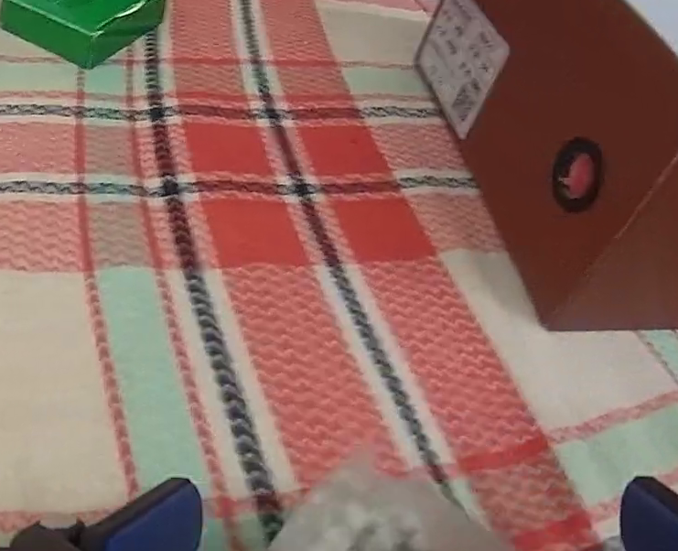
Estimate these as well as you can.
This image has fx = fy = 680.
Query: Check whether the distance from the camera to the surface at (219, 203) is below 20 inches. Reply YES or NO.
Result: YES.
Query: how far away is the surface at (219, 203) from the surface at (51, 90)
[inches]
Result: 3.9
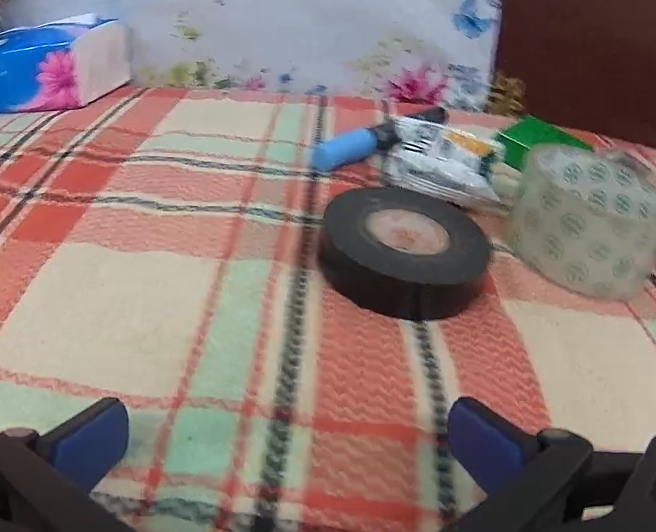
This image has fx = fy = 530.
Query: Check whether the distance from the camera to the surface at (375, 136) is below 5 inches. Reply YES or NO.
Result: NO.
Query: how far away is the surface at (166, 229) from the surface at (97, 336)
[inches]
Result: 2.9
